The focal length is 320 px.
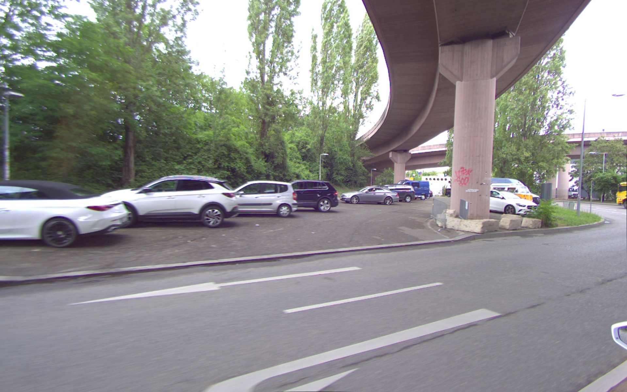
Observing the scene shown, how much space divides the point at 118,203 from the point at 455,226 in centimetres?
1176

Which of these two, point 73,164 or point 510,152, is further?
point 510,152

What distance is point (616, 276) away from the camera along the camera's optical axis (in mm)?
6319

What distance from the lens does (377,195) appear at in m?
25.6

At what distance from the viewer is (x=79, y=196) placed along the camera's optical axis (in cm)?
764

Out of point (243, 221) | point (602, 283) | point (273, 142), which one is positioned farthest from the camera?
point (273, 142)

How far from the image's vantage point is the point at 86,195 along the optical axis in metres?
7.72

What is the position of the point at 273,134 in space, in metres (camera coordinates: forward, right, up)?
(27.05, -3.54, 5.21)

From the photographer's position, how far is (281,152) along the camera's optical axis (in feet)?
90.6

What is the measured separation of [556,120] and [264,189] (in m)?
46.2

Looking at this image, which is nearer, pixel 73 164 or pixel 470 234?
pixel 470 234

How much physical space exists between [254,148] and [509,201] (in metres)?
19.4

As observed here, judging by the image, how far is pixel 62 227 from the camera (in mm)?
7335

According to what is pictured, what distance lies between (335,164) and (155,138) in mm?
24381

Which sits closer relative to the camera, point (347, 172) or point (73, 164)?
point (73, 164)

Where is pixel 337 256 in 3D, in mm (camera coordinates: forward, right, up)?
(7901, 542, -1363)

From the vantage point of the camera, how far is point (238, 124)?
25344 mm

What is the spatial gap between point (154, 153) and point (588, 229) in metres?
25.0

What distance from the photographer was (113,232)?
902 cm

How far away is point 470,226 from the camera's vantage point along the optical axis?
495 inches

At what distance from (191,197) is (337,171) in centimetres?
3467

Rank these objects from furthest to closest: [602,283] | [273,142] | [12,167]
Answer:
[273,142] → [12,167] → [602,283]

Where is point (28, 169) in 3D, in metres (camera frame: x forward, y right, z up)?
(15.95, -14.25, 1.39)
